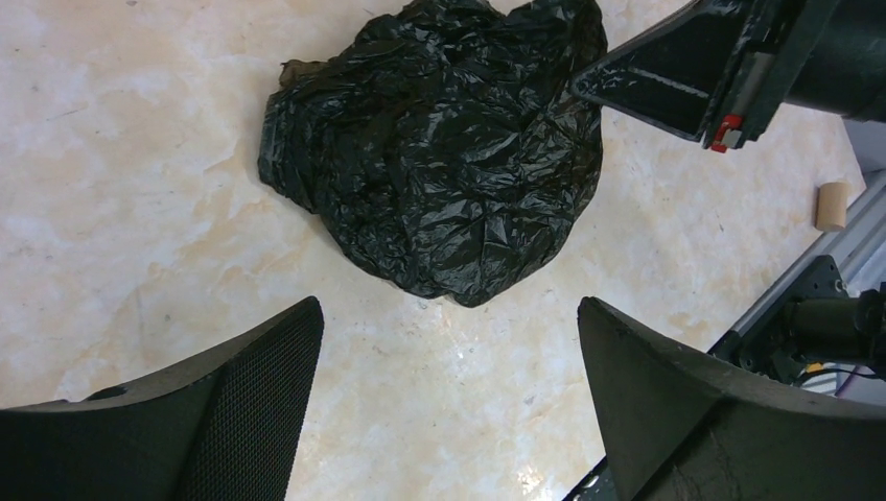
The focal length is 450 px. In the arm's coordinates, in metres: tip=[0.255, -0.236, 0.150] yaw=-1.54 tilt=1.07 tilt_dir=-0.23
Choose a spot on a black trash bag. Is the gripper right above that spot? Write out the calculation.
Black trash bag: at (432, 145)
Spot straight below the gripper: (354, 311)
Offset right in the picture ≈ 0.022 m
Offset up in the picture ≈ 0.084 m
Picture right, in the arm's axes = (cos(yaw), sin(yaw)) = (cos(-1.54), sin(-1.54)) = (0.031, -1.000)
Picture up, in the arm's axes = (-sin(yaw), cos(yaw)) = (1.000, 0.031)
Move = offset right × picture right + offset up × picture up = 0.022 × (0.031, -1.000) + 0.084 × (1.000, 0.031) = (0.085, -0.019) m
Goal = tip + move = (0.255, -0.236) + (0.085, -0.019) = (0.340, -0.255) m
Length of the move = √(0.085² + (-0.019)²) = 0.087 m
Lined up (within 0.02 m)? 0.087 ≥ 0.02, so no
